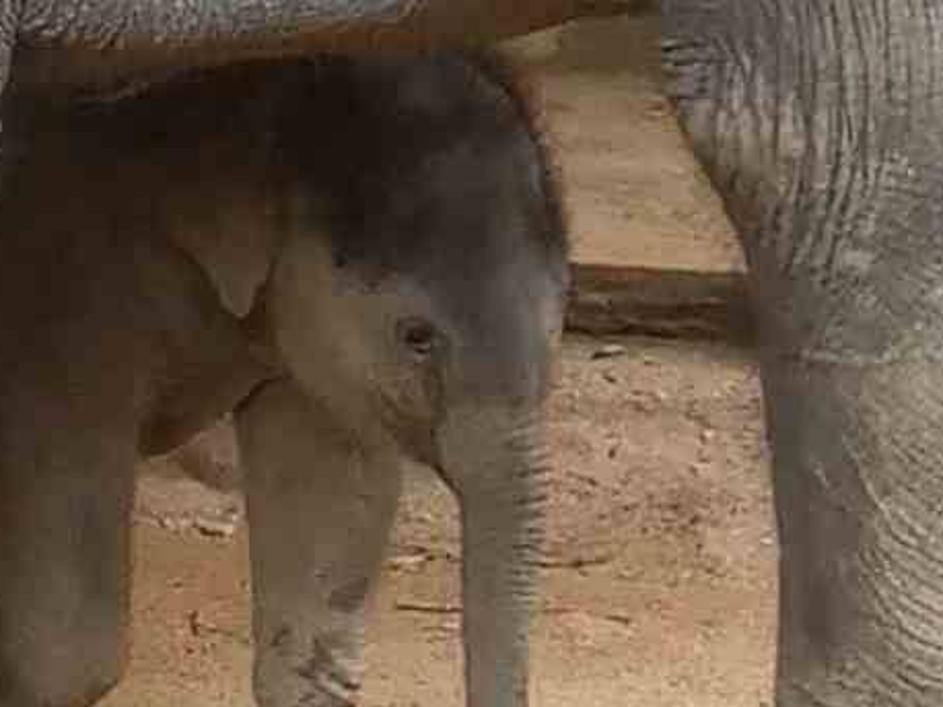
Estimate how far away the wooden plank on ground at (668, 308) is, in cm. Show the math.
Opposite edges: (568, 298), (747, 308)
True size ≈ 26.3 cm
Size in the image = √((747 - 568)² + (308 - 298)²) = 179 px
Focal length ≈ 3490 px
Depth = focal length · true size / size in the image = 3490 · 26.3 / 179 = 512.8 cm
